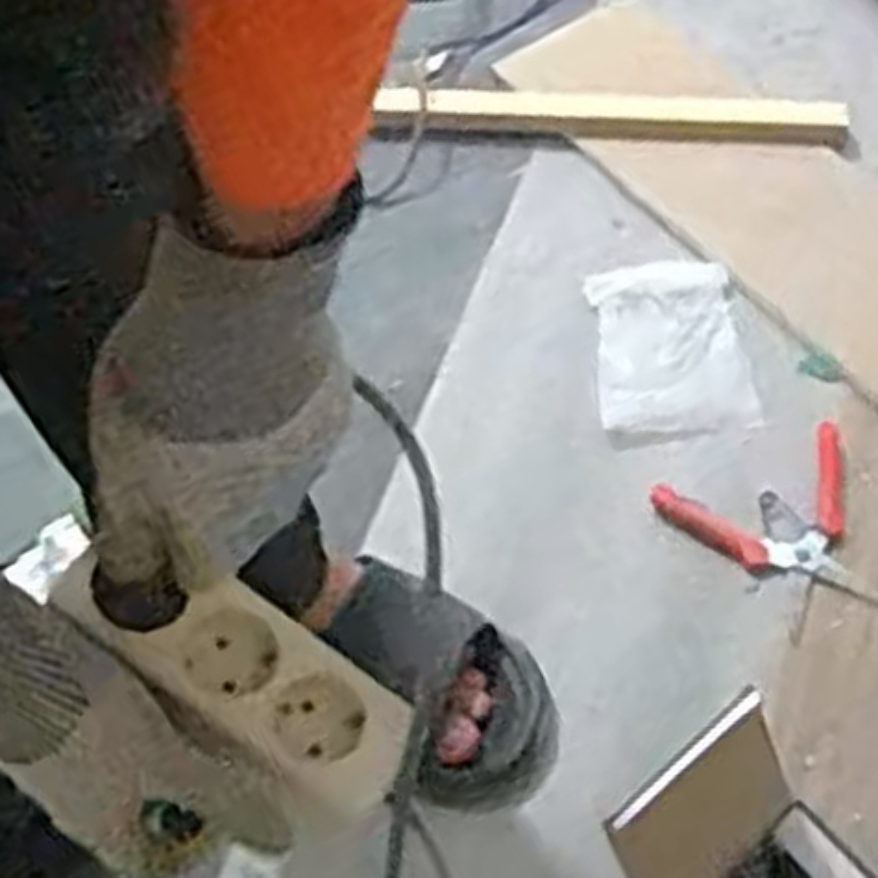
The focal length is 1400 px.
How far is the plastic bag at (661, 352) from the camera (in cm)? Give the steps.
Opposite edges: (661, 260), (686, 437)
True span ≈ 13.5 cm
Span in pixels = √((686 - 661)² + (437 - 260)²) = 179 px
Distance = focal length × true span / span in pixels = 1400 × 13.5 / 179 = 105.6 cm
